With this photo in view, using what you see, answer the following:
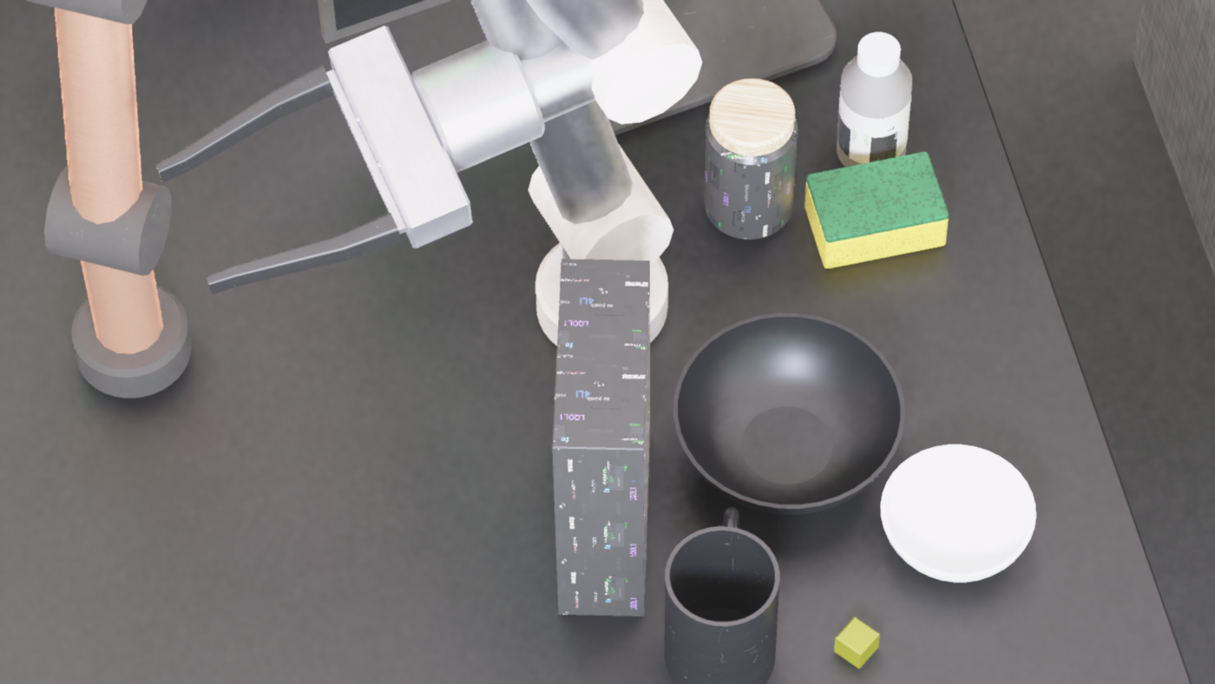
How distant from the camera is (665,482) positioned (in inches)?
109.91

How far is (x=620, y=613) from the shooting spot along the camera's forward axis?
2.729 meters

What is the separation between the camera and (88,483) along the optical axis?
9.171ft

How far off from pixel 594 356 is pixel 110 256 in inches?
13.77

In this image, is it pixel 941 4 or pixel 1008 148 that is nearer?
pixel 941 4

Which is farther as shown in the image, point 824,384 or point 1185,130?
point 1185,130

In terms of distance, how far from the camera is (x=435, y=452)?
2807 millimetres

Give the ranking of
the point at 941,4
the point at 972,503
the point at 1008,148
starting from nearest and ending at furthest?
the point at 972,503 → the point at 941,4 → the point at 1008,148

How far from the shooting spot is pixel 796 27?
2.998 metres

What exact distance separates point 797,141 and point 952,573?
15.76 inches

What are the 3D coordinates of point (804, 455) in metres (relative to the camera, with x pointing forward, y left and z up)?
(2.798, -0.138, -0.079)

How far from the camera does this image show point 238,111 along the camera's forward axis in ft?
9.750

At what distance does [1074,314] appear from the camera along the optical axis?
359.9cm

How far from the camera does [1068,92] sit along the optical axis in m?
3.736

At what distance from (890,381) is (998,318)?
0.417 feet

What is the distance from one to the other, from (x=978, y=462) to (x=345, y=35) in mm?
546

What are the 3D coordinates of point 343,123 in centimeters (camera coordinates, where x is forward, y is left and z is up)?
(296.5, 19.6, 16.2)

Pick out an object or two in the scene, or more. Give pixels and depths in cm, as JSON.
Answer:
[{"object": "box", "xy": [602, 436], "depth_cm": 255.7}, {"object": "bowl", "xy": [789, 413], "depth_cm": 281.7}]
